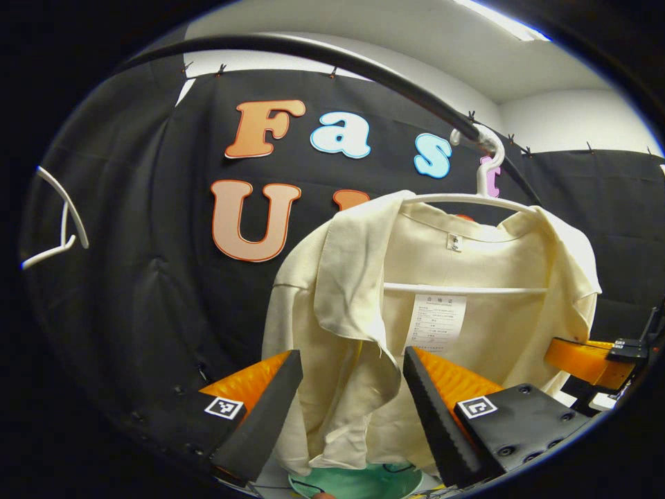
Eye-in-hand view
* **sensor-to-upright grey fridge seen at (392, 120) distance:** Not found.
